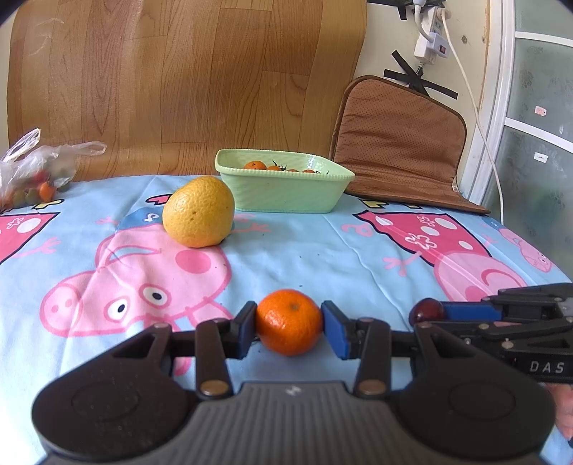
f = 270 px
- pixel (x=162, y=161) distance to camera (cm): 43.7
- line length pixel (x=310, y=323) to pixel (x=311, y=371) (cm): 3.2
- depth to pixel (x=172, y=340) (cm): 8.8
